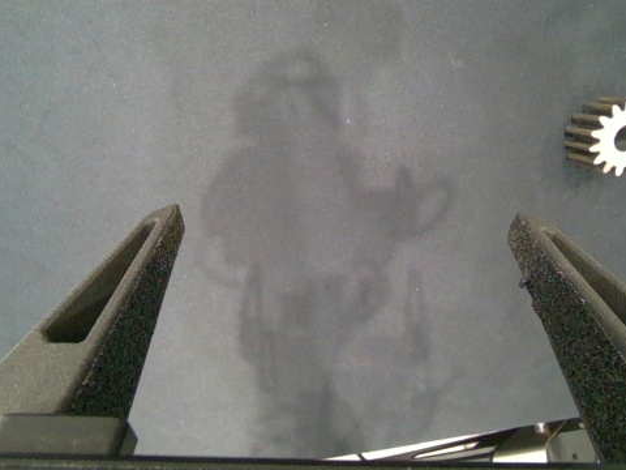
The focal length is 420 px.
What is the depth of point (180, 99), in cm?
24.2
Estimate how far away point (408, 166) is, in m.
0.261
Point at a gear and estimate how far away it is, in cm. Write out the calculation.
Pixel: (614, 135)
Edge pixels: (614, 99), (614, 167)
Span in the image = 167 - 99 = 68 px
True span: about 3.8 cm
Depth = focal length * true span / span in the image = 420 * 3.8 / 68 = 23.5 cm
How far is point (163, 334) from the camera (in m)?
0.294
